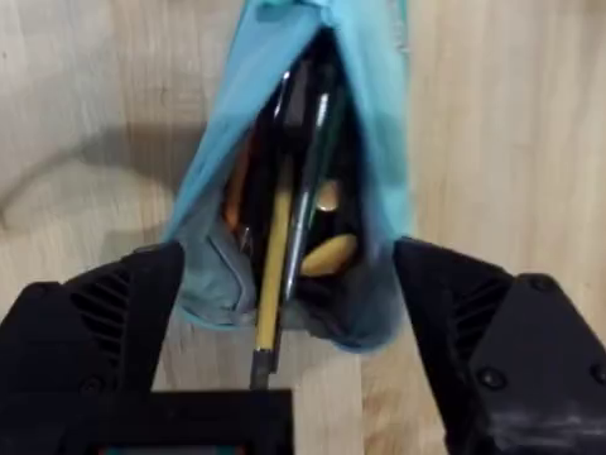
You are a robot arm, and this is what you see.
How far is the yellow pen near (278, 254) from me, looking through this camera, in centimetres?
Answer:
about 25.8 centimetres
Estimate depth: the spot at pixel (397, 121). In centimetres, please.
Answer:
about 22.1 centimetres
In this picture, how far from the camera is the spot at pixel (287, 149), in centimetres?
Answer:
about 25.3 centimetres
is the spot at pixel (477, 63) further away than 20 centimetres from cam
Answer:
yes
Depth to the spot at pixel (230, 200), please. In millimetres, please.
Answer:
about 264 millimetres
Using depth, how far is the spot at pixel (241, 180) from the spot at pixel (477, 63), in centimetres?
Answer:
about 17.5 centimetres
